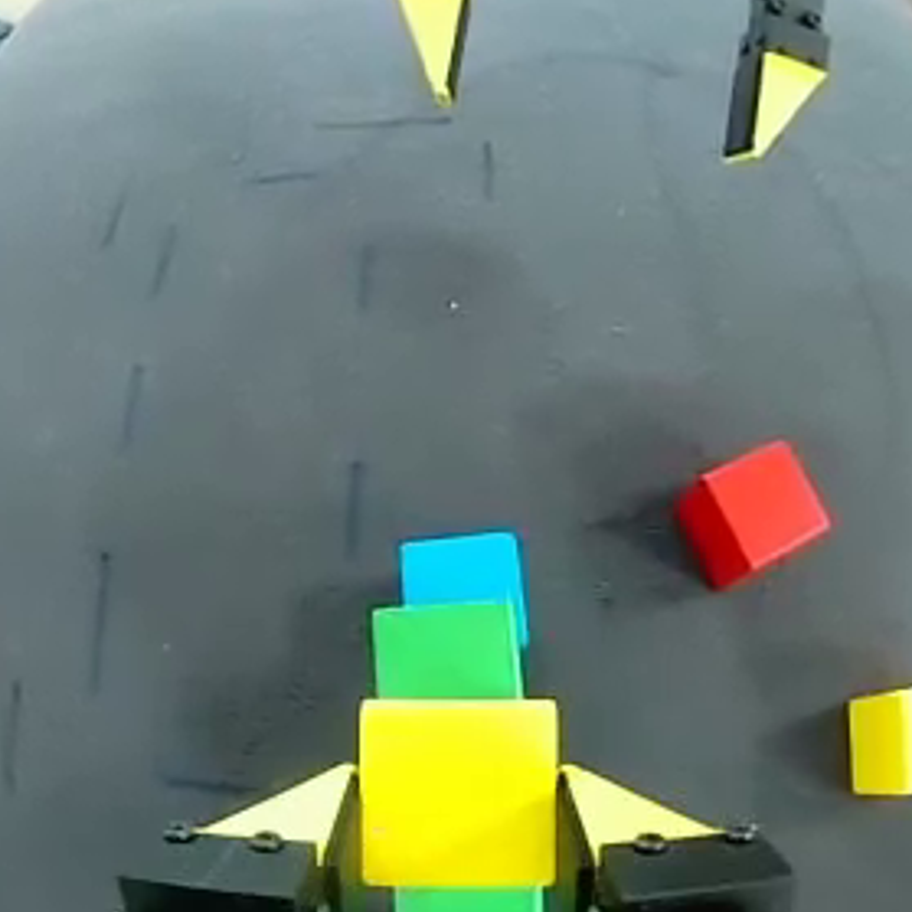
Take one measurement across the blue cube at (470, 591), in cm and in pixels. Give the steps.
Real size ≈ 2.9 cm
Edges: (402, 599), (519, 587)
Size in pixels = √((519 − 402)² + (599 − 587)²) = 118 px
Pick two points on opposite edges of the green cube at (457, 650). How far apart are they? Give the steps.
Real size ≈ 2.9 cm
Edges: (374, 650), (518, 650)
Size in pixels = 518 − 374 = 144 px
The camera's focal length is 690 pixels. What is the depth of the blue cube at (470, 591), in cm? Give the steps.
Distance from the camera = focal length × real size ÷ size in pixels = 690 × 2.9 ÷ 118 = 17.0 cm
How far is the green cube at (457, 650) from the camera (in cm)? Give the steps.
Distance from the camera = focal length × real size ÷ size in pixels = 690 × 2.9 ÷ 144 = 13.9 cm
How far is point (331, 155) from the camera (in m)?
0.264
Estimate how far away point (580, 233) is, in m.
0.247
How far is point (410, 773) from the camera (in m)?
0.104
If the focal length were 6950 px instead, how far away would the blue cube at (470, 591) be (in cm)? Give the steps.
Distance from the camera = focal length × real size ÷ size in pixels = 6950 × 2.9 ÷ 118 = 170.8 cm
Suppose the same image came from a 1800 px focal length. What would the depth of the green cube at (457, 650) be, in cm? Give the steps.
Distance from the camera = focal length × real size ÷ size in pixels = 1800 × 2.9 ÷ 144 = 36.2 cm
